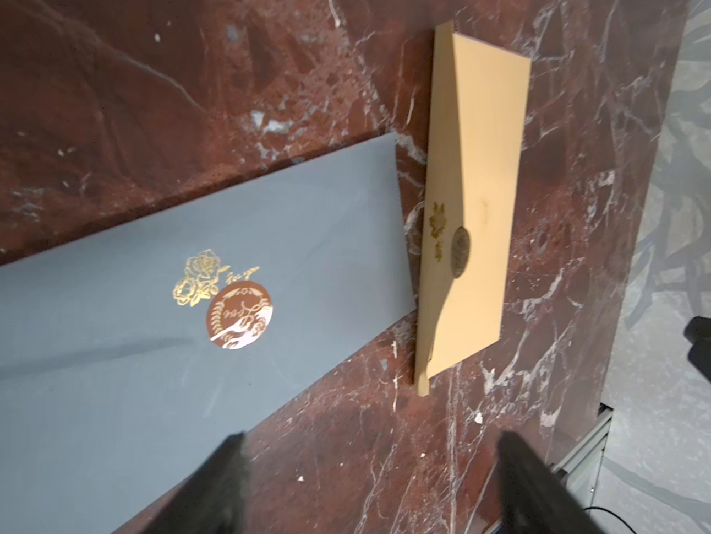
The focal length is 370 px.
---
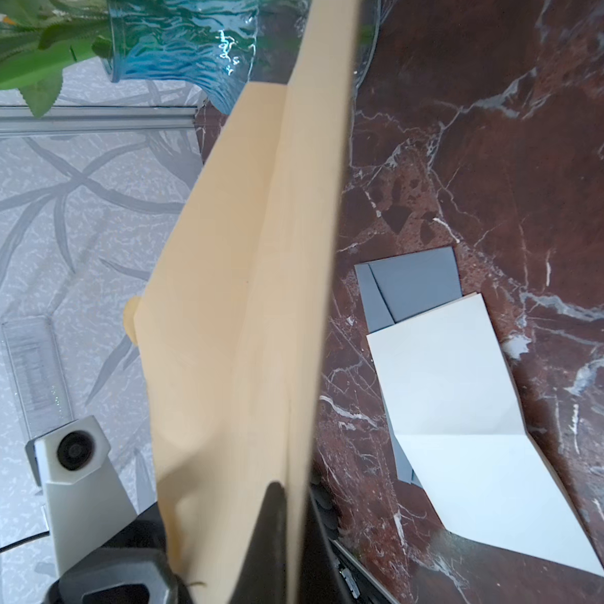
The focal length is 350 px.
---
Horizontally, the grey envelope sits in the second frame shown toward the right.
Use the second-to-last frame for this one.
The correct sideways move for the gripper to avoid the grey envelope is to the right.
